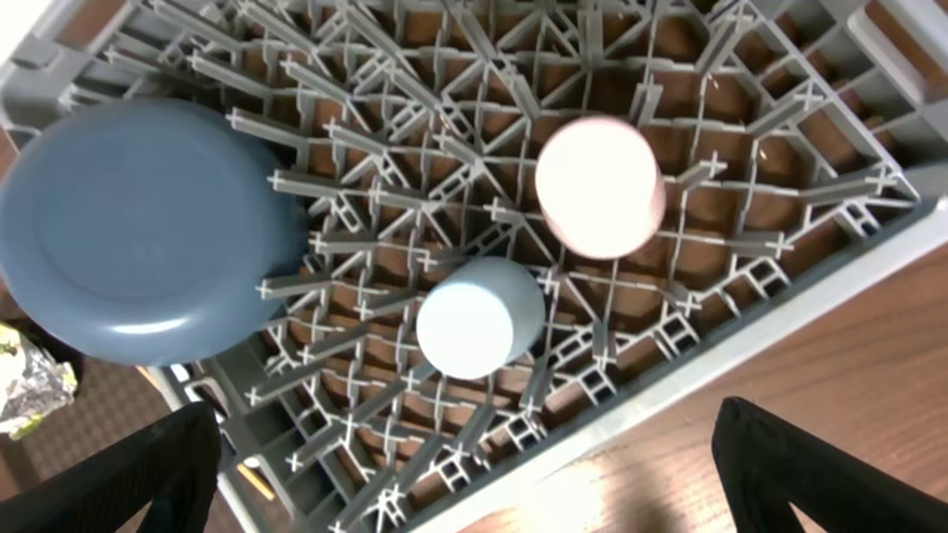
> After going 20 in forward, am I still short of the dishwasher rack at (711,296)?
No.
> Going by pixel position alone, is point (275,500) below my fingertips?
Yes.
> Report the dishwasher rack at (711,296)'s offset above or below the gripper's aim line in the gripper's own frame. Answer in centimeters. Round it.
Shift 9 cm down.
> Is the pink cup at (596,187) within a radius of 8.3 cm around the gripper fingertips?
No.
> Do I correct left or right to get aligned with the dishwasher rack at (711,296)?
Confirmed: right.
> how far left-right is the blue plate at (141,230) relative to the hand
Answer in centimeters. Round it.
Probably 22 cm to the left.
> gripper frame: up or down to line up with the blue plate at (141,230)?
Shift down.
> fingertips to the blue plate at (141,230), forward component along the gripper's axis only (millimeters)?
It's 220 mm.
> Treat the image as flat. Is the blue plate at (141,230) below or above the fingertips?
In the image, the blue plate at (141,230) is above the fingertips.
